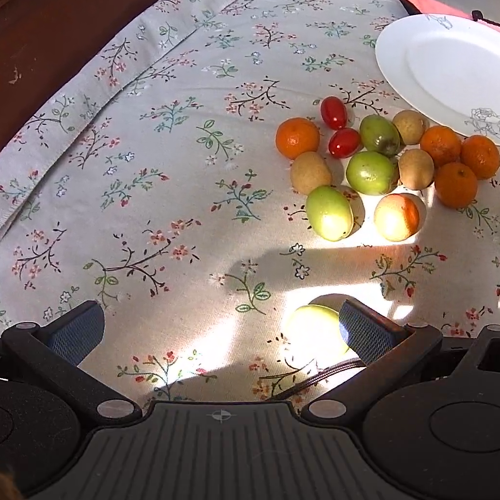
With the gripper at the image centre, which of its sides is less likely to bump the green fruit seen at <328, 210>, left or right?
Left

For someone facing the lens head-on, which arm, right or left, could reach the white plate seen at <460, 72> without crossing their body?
Left

